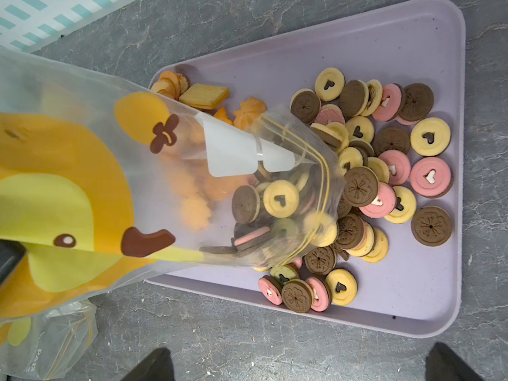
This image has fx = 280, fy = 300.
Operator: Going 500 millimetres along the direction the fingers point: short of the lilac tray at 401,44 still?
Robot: No
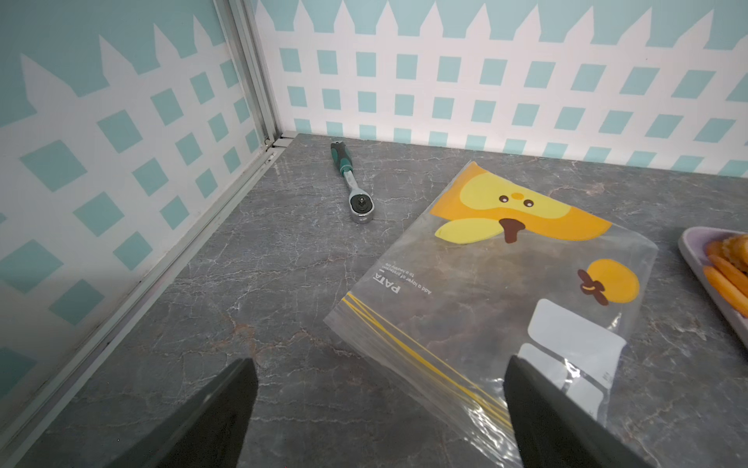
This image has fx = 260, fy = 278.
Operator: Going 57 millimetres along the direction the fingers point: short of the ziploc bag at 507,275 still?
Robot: Yes
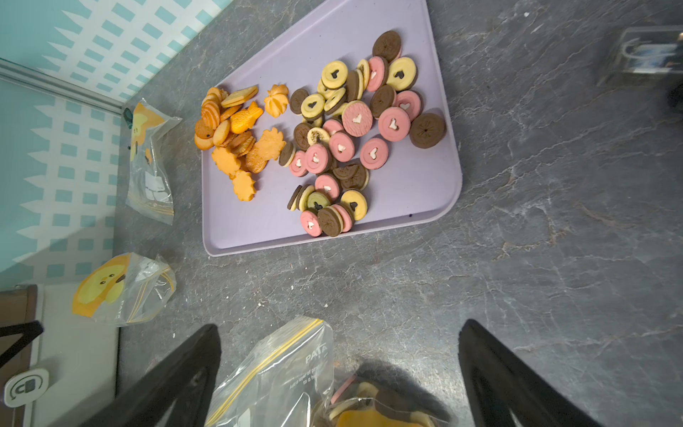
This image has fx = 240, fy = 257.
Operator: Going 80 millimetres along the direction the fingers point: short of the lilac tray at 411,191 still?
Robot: Yes
